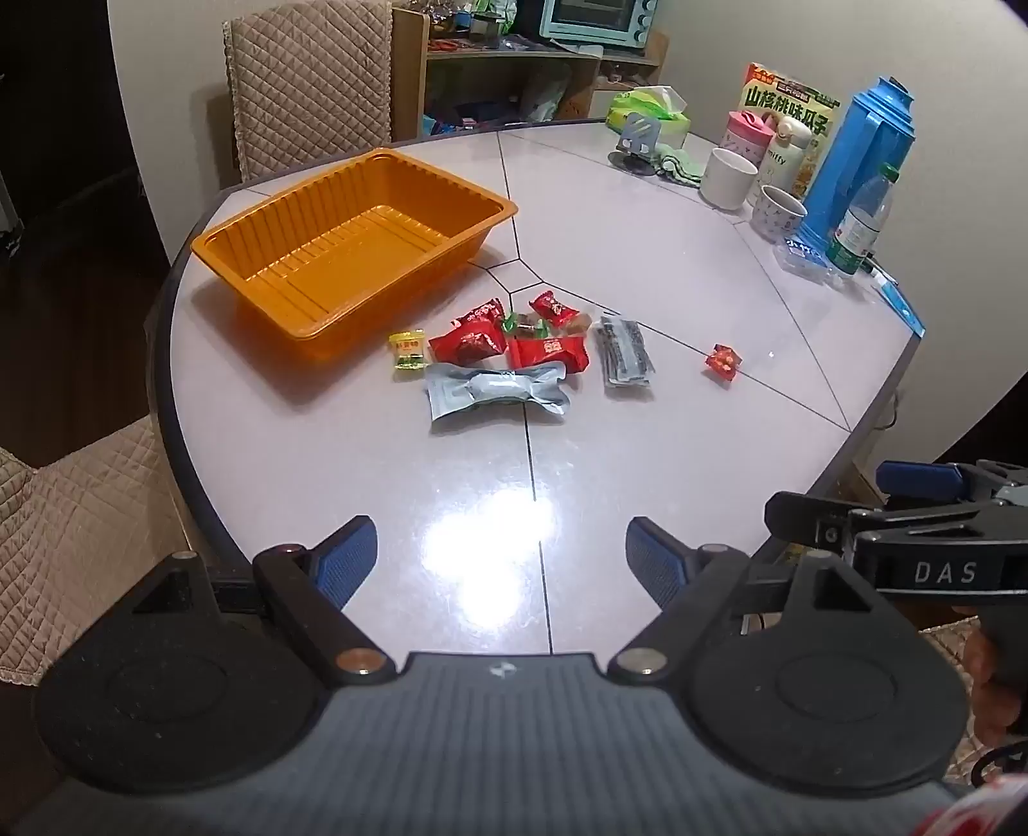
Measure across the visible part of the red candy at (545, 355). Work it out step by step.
Real size: about 6.7 cm
Edge pixels: (510, 358), (586, 352)
Apparent size = sqrt((586 - 510)^2 + (358 - 352)^2) = 76 px
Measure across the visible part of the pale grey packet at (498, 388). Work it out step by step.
Real size: about 10.7 cm
Edge pixels: (427, 392), (559, 385)
Apparent size = sqrt((559 - 427)^2 + (392 - 385)^2) = 132 px
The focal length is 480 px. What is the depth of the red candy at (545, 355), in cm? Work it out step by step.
Distance = focal length * real size / apparent size = 480 * 6.7 / 76 = 42.3 cm
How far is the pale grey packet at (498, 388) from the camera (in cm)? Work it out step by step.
Distance = focal length * real size / apparent size = 480 * 10.7 / 132 = 38.9 cm
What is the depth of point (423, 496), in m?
0.346
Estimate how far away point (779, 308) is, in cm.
55.6
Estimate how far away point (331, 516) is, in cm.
32.6
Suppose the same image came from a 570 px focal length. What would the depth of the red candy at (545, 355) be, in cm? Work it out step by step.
Distance = focal length * real size / apparent size = 570 * 6.7 / 76 = 50.2 cm
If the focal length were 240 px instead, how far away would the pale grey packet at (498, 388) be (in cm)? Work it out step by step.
Distance = focal length * real size / apparent size = 240 * 10.7 / 132 = 19.5 cm
